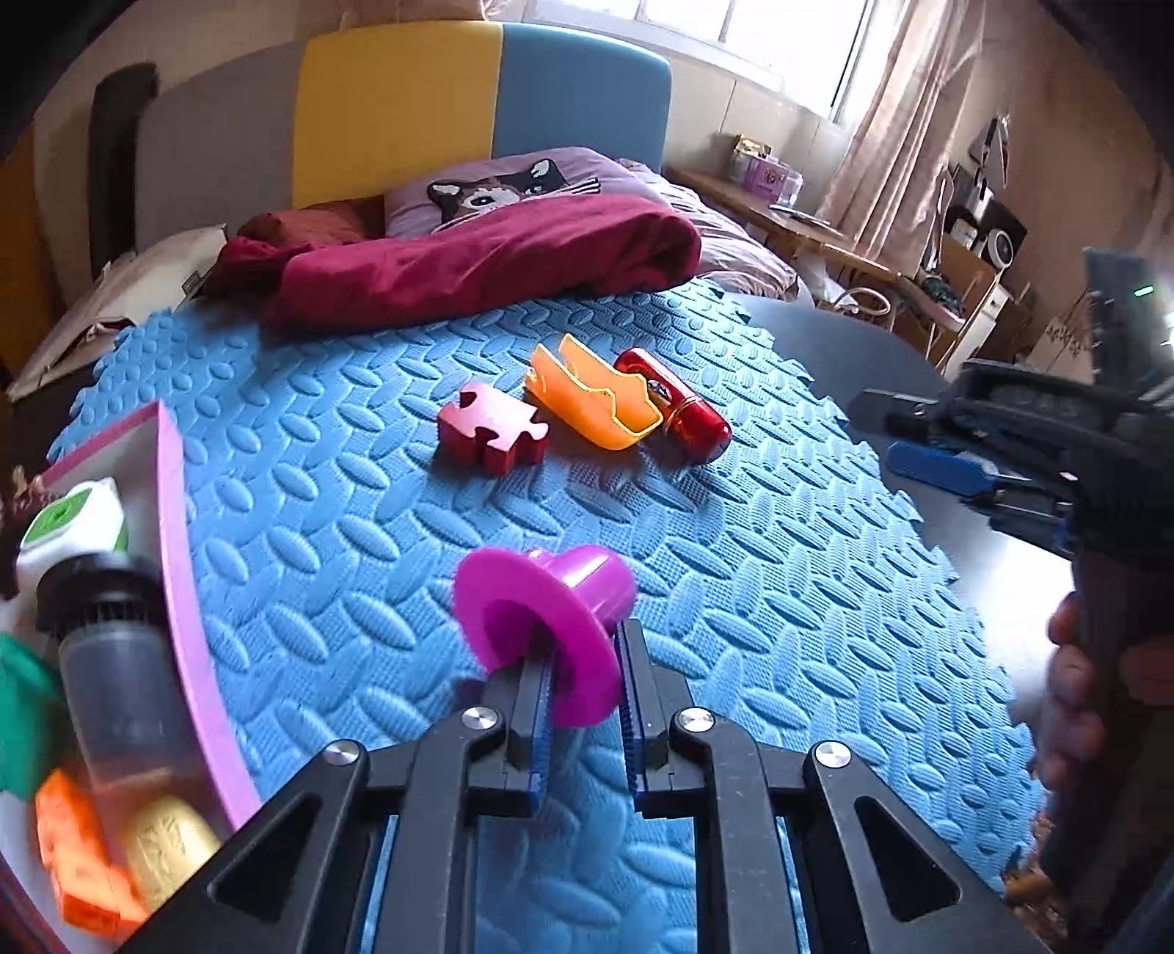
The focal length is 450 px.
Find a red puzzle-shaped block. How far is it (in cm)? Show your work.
Location: (491, 433)
Edges: (438, 412), (544, 450)
Apparent size = sqrt((544 - 438)^2 + (450 - 412)^2) = 113 px
True size ≈ 4.9 cm
Distance from the camera = focal length * true size / apparent size = 450 * 4.9 / 113 = 19.5 cm
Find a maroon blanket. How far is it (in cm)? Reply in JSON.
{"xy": [469, 257], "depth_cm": 24.9}
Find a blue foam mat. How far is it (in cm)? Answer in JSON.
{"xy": [735, 585], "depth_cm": 17.8}
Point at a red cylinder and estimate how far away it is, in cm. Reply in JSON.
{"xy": [678, 406], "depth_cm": 20.5}
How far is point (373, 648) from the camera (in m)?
0.134
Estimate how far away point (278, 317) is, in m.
0.222
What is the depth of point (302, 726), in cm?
11.1
